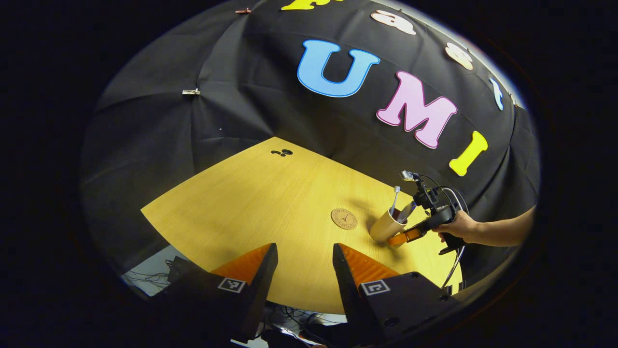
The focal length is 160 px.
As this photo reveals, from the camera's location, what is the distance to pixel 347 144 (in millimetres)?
729

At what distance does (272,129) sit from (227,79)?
1.339 feet

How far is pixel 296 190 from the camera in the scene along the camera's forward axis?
0.511m

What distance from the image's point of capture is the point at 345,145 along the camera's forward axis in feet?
2.412

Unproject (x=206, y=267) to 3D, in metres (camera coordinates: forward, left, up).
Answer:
(0.195, 0.192, -0.188)

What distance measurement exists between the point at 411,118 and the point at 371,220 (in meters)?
0.536

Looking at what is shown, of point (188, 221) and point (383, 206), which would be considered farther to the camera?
point (383, 206)

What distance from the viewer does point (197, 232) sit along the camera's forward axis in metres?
0.249

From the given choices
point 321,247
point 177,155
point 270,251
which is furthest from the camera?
point 177,155

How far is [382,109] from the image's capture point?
562mm

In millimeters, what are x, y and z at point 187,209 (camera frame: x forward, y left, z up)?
(279, 292, -84)

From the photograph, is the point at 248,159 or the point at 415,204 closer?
the point at 415,204

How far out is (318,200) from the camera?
506 mm

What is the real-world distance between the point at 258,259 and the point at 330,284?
0.249 metres

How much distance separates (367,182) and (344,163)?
0.556ft

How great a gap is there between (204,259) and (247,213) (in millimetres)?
175

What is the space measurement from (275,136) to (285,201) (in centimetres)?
50.7

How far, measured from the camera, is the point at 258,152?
629mm

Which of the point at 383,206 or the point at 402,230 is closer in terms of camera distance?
the point at 402,230

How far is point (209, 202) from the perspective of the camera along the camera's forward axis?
32.9 cm

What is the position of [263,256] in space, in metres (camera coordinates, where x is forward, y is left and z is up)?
(0.118, 0.040, -0.079)

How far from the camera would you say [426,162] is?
2.075ft

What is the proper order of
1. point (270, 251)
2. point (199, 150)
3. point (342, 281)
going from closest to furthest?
point (342, 281)
point (270, 251)
point (199, 150)
